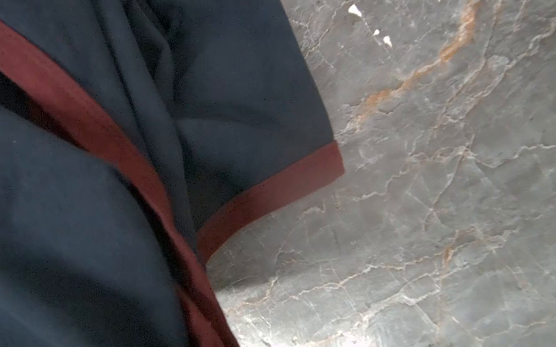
Question: Tell me how far into the scene point (524,213) sits, measured from the camera. [millimetres]
Answer: 179 mm

Question: What's the camera depth reading for point (232,222)? [millimetres]
Answer: 166 mm

Question: how far is it point (445,313) to point (352,157)
[millimetres]
Answer: 94 mm

